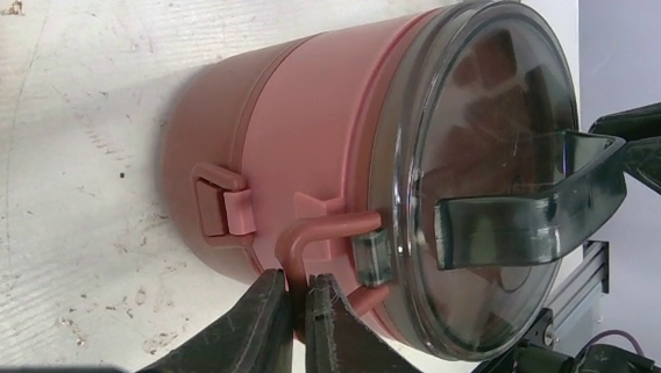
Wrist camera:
<question>How far back from the lens is the spot at pixel (134, 65), in cm? Round it. Digits only.</question>
<answer>28</answer>
<question>Next, the distance between the spot at pixel (620, 115) and the spot at pixel (57, 291). Measure in cm. Round it. Digits only.</question>
<answer>32</answer>
<question>Which is more close to camera, the spot at pixel (421, 94) or the spot at pixel (38, 248)?</question>
<answer>spot at pixel (421, 94)</answer>
<question>Tell me which of the spot at pixel (641, 214) and the spot at pixel (226, 186) is more distant from the lens.</question>
<answer>spot at pixel (641, 214)</answer>
<question>Depth estimate for the spot at pixel (57, 291), please. Measure in cm. Round it. Digits only.</question>
<answer>26</answer>
<question>I need to know: is the spot at pixel (620, 115) over 20 centimeters from the camera? True or false?</question>
<answer>true</answer>
